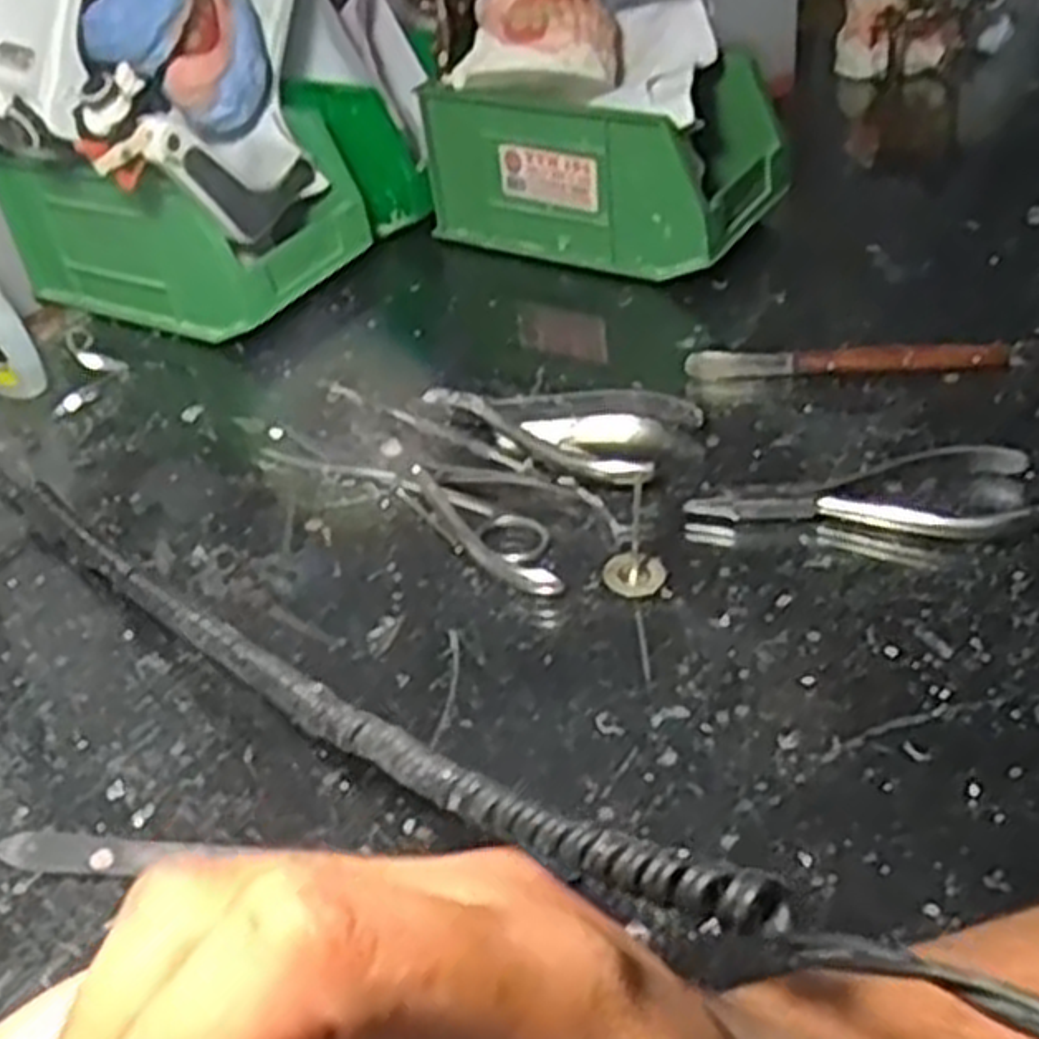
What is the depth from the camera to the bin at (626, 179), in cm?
64.8
